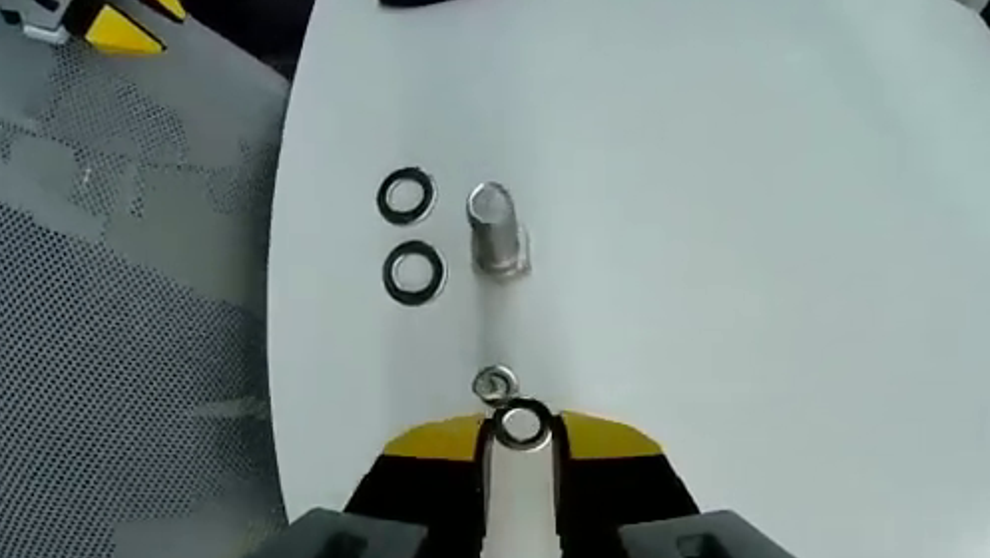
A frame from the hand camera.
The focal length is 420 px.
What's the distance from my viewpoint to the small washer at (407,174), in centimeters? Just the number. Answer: 24.4
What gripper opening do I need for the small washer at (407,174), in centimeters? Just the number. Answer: 3.5
